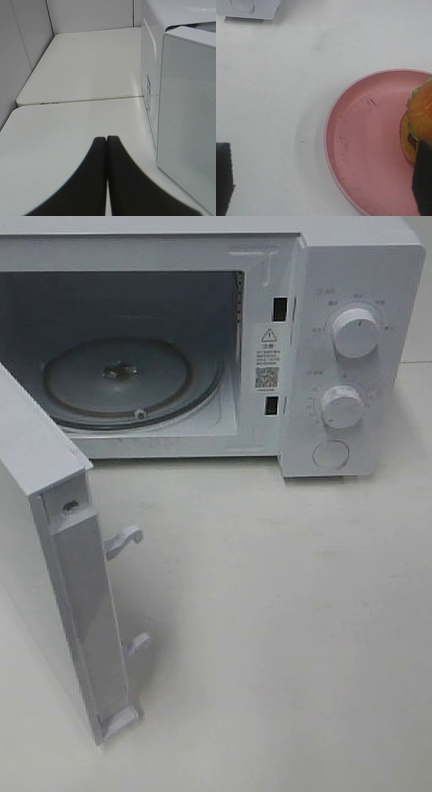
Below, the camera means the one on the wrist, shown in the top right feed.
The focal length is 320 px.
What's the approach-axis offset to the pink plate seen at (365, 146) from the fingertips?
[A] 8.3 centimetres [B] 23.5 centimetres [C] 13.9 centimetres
[B] 23.5 centimetres
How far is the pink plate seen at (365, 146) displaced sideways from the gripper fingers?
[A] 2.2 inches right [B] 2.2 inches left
[A] 2.2 inches right
